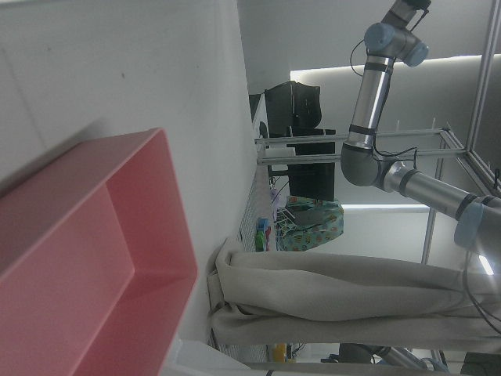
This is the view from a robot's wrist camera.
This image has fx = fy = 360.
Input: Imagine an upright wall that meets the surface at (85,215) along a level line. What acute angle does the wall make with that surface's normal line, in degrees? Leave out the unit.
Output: 1
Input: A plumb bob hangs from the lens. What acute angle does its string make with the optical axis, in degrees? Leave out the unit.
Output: 79
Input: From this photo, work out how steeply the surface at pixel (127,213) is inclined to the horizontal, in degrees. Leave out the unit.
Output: 89
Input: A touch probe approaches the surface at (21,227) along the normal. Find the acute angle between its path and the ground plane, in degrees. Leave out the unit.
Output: 4
